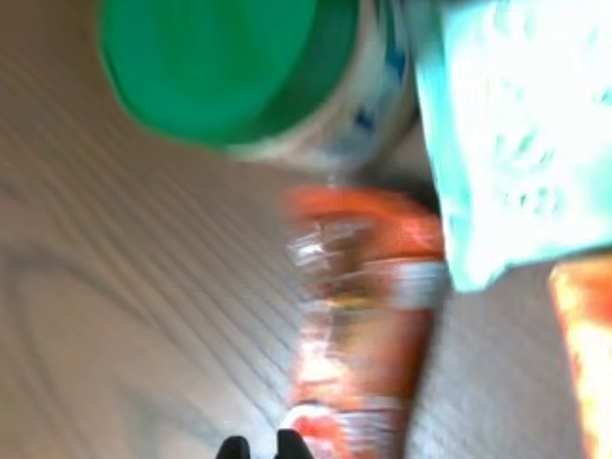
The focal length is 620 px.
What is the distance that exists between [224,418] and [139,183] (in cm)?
10.5

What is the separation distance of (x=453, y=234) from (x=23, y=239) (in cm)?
21.8

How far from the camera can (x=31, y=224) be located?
294 mm

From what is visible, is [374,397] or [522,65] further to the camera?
[374,397]

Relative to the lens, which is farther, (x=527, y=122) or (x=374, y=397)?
(x=374, y=397)

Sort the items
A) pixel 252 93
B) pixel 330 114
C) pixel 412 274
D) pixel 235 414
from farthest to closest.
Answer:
pixel 235 414 → pixel 412 274 → pixel 330 114 → pixel 252 93

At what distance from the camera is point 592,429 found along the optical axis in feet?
0.514

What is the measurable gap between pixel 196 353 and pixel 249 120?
0.443 ft

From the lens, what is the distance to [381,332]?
0.693 ft

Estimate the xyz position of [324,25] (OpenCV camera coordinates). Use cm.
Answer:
(0.4, -4.3, 13.4)

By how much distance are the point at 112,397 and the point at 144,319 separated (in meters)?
0.042

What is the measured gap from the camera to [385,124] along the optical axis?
0.616ft

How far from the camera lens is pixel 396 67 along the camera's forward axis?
0.171m

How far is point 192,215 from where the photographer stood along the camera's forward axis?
9.79 inches

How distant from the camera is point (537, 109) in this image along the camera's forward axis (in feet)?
0.536

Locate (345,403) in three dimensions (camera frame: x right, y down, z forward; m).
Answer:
(0.014, 0.061, 0.216)

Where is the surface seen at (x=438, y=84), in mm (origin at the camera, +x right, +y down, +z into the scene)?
(36, -40, 177)

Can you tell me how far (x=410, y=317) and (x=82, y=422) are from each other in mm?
168

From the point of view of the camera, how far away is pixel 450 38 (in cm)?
17.4

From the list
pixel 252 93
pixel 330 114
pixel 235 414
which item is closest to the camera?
pixel 252 93

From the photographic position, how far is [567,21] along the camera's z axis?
0.521 feet

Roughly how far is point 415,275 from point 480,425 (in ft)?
0.168

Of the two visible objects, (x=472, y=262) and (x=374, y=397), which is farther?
(x=374, y=397)
